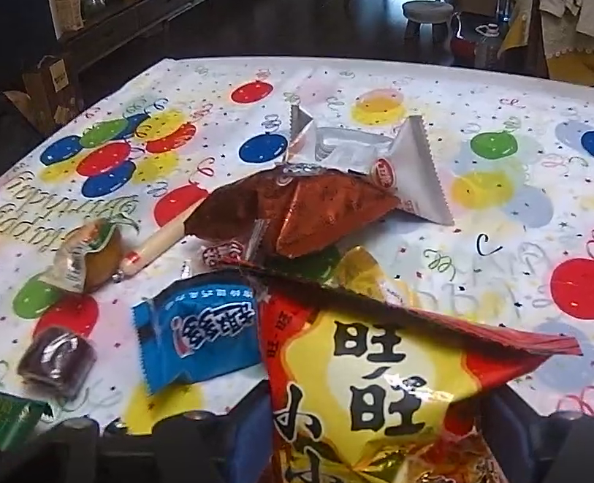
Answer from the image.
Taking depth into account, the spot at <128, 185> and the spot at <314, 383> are thirty-two centimetres apart.
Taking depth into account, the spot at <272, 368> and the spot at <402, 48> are two hundred seventy-one centimetres apart.
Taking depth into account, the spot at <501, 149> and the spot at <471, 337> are thirty centimetres apart.
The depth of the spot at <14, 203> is forty-one centimetres.
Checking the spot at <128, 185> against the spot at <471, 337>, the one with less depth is the spot at <471, 337>.
